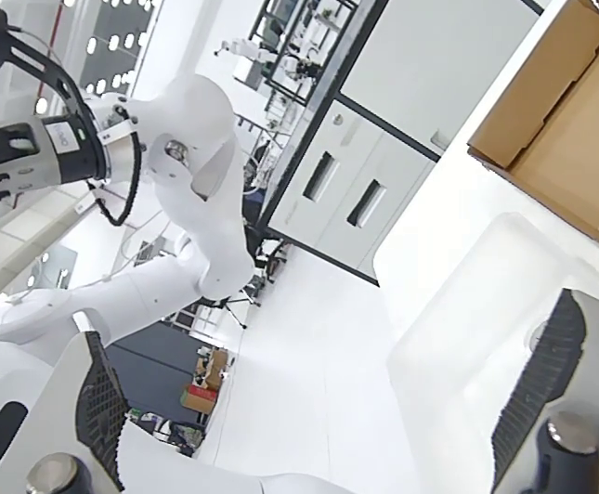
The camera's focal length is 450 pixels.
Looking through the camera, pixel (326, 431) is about 257.4 cm away.
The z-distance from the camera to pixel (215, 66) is 624.0 cm.
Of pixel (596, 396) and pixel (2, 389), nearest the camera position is pixel (596, 396).
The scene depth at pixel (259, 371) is 439.5 cm.
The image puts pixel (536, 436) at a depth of 7.0 cm.
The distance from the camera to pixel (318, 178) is 104.5 cm.
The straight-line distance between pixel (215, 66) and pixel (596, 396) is 671.1 cm.
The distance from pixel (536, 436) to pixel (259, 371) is 452.3 cm.
